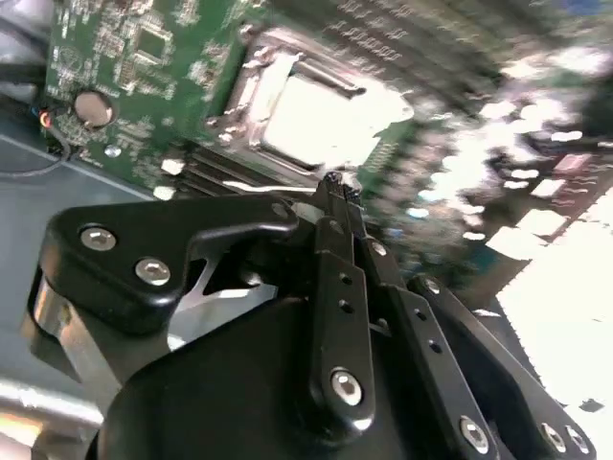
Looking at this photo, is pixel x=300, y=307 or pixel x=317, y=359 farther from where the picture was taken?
pixel x=300, y=307
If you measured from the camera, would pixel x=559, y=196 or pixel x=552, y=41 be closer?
pixel x=552, y=41
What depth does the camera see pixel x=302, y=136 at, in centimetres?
22.2
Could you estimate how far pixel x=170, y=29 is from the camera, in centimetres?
20.0
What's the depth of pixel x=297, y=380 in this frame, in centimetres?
6.7
